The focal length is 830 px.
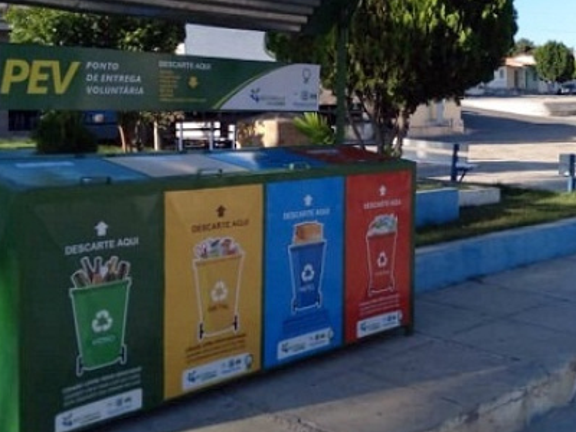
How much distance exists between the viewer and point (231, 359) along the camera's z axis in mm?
4661

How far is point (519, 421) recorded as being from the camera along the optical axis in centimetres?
482

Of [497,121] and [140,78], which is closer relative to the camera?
[140,78]

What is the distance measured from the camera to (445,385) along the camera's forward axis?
4892 mm

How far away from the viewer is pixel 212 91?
5.36 m

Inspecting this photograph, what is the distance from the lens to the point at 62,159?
4.48 meters

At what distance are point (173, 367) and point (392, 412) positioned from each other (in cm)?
117

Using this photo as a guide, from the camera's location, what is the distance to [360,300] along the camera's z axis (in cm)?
540

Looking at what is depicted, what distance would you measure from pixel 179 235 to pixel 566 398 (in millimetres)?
2695

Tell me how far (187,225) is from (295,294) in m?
0.93

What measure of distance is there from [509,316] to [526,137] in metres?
30.5

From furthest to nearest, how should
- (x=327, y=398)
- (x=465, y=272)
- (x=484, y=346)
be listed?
(x=465, y=272) > (x=484, y=346) > (x=327, y=398)

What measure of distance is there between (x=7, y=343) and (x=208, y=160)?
1.60 m

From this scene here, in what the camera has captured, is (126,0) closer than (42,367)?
No

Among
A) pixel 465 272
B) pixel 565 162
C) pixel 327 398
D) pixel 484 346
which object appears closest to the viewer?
pixel 327 398

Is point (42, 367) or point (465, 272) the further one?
point (465, 272)

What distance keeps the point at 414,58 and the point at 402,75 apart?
26 centimetres

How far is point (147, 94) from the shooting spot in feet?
16.6

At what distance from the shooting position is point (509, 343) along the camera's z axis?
572 cm

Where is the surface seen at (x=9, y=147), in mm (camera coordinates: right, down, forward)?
(-5235, -1313, 16110)

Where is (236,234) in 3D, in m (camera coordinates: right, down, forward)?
(-0.28, 0.09, 4.61)

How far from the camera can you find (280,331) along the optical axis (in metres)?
4.91

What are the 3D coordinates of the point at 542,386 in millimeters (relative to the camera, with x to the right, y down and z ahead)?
(1531, 1026, 4998)
